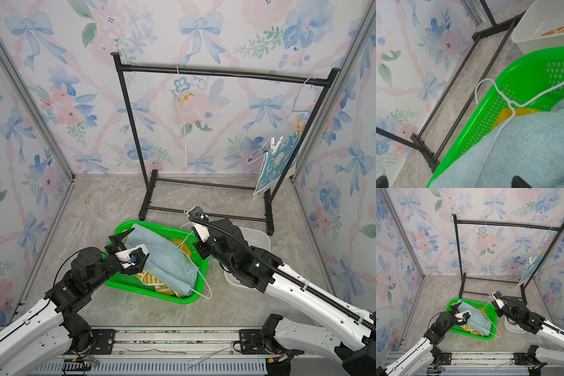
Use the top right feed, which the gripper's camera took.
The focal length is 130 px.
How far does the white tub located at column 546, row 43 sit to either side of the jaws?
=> 0.216 metres to the right
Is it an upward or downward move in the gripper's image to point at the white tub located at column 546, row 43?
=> Up
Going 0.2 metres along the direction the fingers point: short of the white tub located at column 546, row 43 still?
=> Yes
